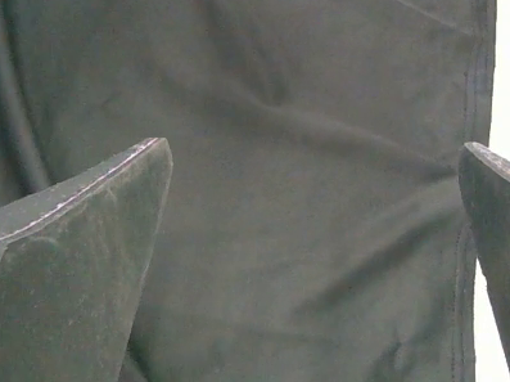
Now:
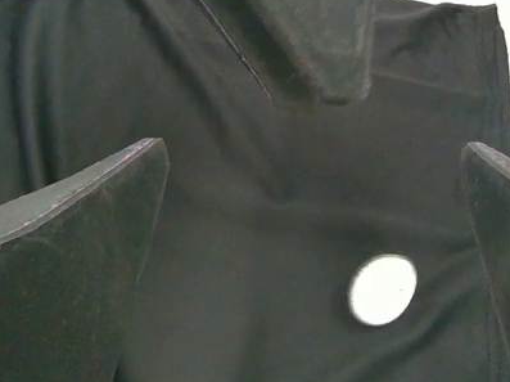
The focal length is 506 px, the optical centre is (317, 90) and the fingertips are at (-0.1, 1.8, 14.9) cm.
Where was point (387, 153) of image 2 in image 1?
[378, 73]
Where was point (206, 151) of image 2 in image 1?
[194, 38]
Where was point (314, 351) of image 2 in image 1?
[297, 257]
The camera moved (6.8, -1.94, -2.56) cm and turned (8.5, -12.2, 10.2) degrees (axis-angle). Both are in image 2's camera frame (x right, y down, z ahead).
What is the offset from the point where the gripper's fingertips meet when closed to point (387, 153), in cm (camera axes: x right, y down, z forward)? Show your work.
Match in image 1: (378, 73)
Lens distortion: small
Corrected for the turn = (378, 73) rotated by (-8.5, 12.2, -10.2) degrees = (495, 128)
Disparity in x = 495 - 387 = 108 px
Pixels from centre = 495 - 317 = 178 px
Depth = (focal length * move right - pixels from centre * move ahead) / disparity = (506 * 6.8 - 178 * (-2.56)) / 108 = (3440.8 - (-455.68)) / 108 = 3896.48 / 108 = 36.1 cm
Right of the camera = (x - centre x) * depth / focal length = (387 - 317) * 36.1 / 506 = 5.0 cm
Down from the camera = (y - centre y) * depth / focal length = (153 - 90) * 36.1 / 506 = 4.5 cm
From the fingertips = (right, down, depth) - fingertips = (5.0, 4.5, 36.1) - (-0.1, 1.8, 14.9) = (5.1, 2.7, 21.2) cm
Between the fingers? no
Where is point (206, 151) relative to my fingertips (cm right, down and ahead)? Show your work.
Match in image 1: (194, 38)
Lens distortion: small
Corrected for the turn = (194, 38) rotated by (-8.5, 12.2, -10.2) degrees = (303, 126)
Disparity in x = 303 - 206 = 97 px
Pixels from centre = 303 - 317 = -14 px
Depth = (focal length * move right - pixels from centre * move ahead) / disparity = (506 * 6.8 - (-14) * (-2.56)) / 97 = (3440.8 - 35.84) / 97 = 3404.96 / 97 = 35.1 cm
Right of the camera = (x - centre x) * depth / focal length = (206 - 317) * 35.1 / 506 = -7.7 cm
Down from the camera = (y - centre y) * depth / focal length = (151 - 90) * 35.1 / 506 = 4.2 cm
From the fingertips = (right, down, depth) - fingertips = (-7.7, 4.2, 35.1) - (-0.1, 1.8, 14.9) = (-7.6, 2.4, 20.2) cm
Between the fingers? no
